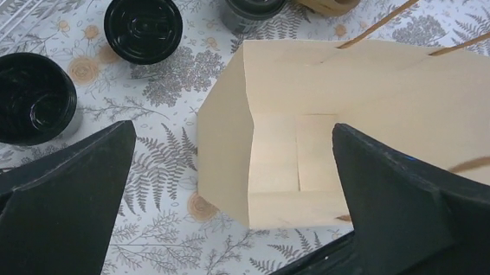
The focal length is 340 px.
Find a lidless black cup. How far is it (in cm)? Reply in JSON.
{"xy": [22, 97], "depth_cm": 37.5}
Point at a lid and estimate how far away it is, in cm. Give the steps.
Position in the image: (143, 21)
Endpoints: (104, 26), (182, 26)
Size in the image = 182 − 104 = 78 px
True size ≈ 9.0 cm
Depth = focal length × true size / size in the image = 340 × 9.0 / 78 = 39.2 cm
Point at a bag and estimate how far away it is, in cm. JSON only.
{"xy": [439, 105], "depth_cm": 30.1}
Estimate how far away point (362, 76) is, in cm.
29.8
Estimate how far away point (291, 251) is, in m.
0.45
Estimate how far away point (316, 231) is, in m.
0.47
